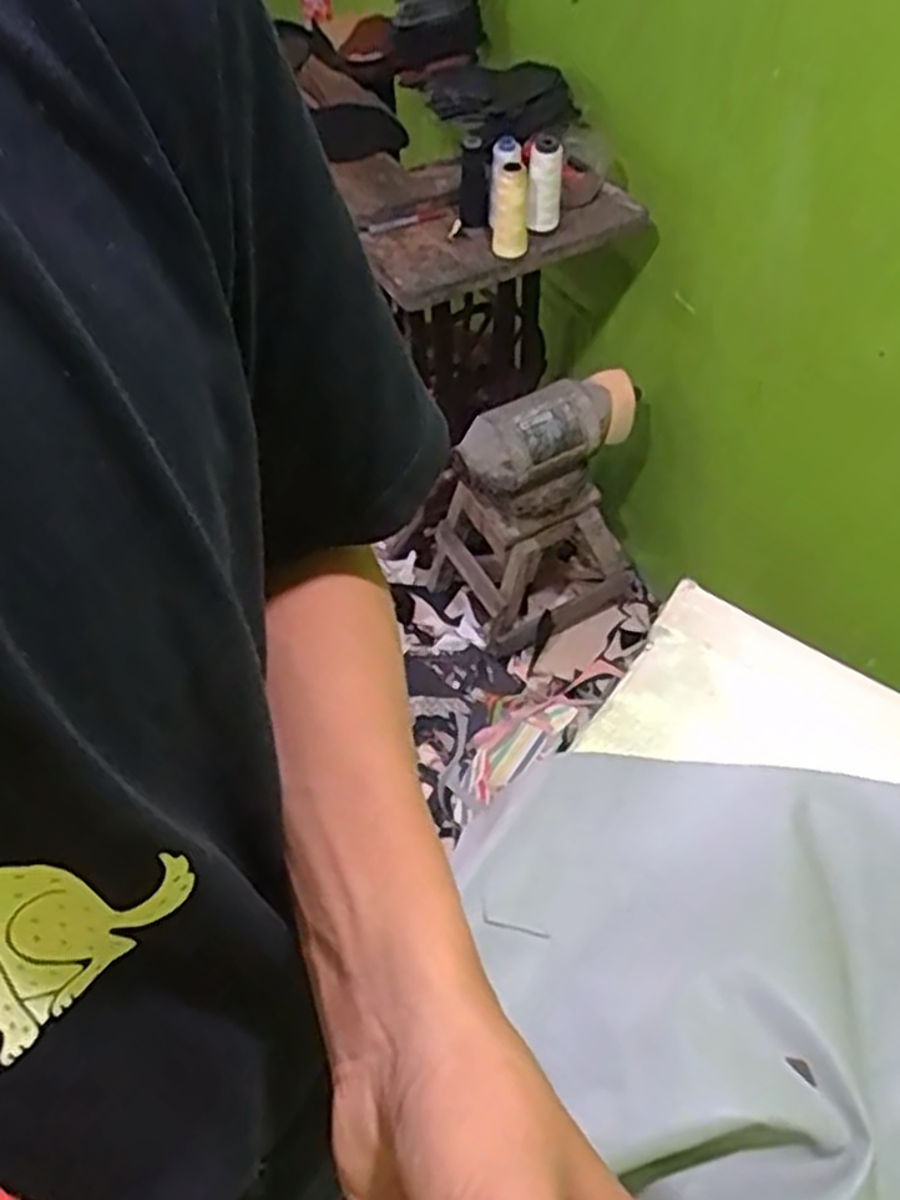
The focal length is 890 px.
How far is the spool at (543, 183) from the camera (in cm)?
116.3
